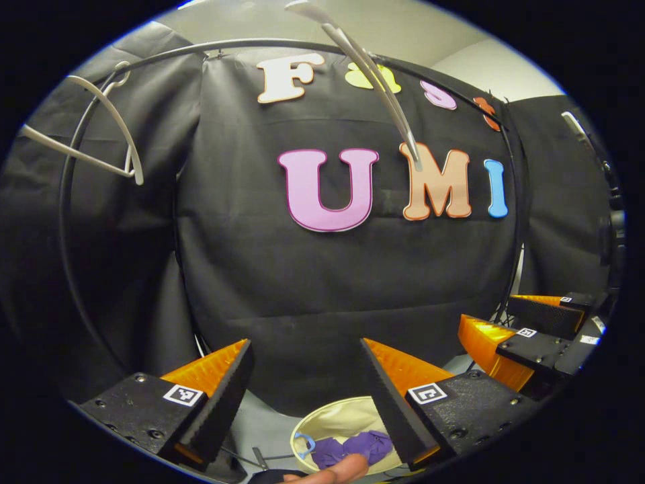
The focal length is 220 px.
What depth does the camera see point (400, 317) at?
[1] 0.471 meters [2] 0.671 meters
2
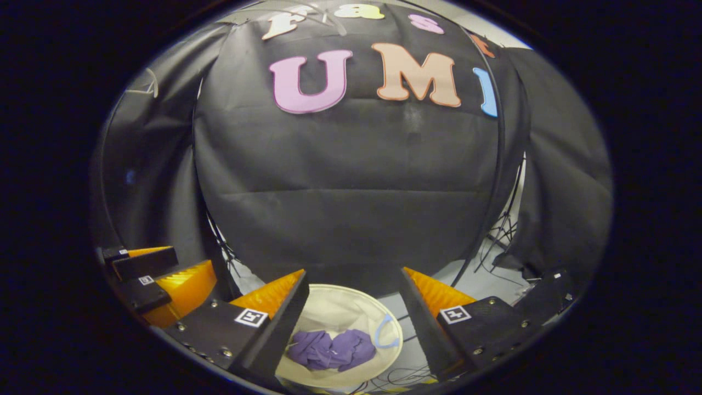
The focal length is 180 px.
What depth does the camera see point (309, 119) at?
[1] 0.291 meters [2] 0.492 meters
2
